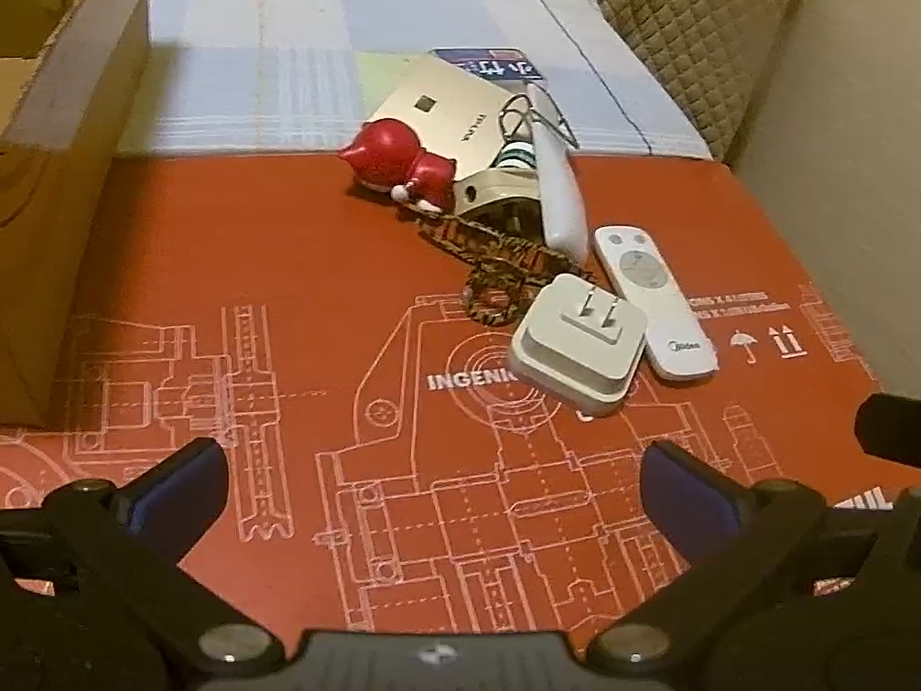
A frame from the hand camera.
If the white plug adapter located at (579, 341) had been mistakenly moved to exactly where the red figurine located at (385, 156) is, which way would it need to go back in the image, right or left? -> right
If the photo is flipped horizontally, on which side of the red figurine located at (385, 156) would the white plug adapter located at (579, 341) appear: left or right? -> left
